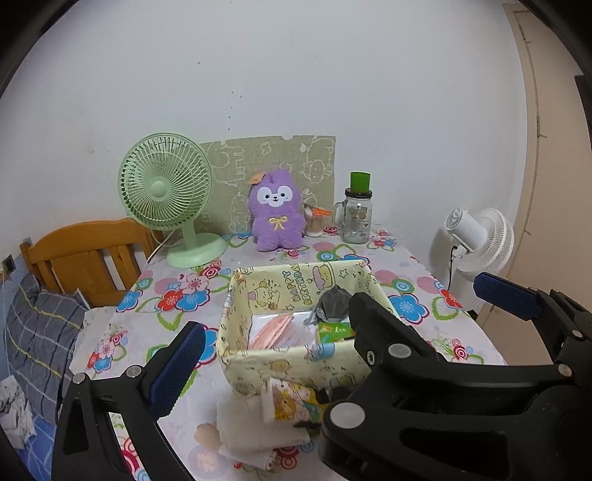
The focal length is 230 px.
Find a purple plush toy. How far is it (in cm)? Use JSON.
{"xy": [274, 199], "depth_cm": 55.9}
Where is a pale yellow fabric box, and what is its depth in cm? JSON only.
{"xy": [268, 289], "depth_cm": 33.6}
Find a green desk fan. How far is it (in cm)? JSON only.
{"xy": [165, 174], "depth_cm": 36.4}
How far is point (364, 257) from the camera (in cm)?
53.8
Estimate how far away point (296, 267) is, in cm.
32.7
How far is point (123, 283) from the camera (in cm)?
67.5
